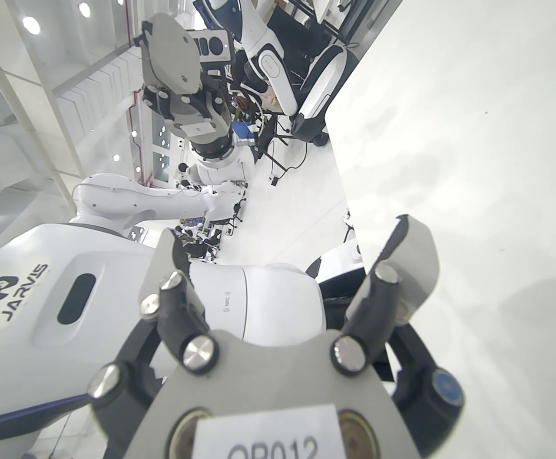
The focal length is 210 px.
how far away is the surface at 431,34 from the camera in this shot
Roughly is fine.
It's 28 cm away.
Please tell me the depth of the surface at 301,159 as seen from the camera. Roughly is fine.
Maybe 225 cm.
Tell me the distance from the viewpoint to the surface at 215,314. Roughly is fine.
I'd estimate 37 cm.
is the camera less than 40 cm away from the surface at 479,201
Yes
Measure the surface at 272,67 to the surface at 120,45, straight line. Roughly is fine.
approx 529 cm
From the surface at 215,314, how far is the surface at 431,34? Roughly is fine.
It comes to 57 cm.
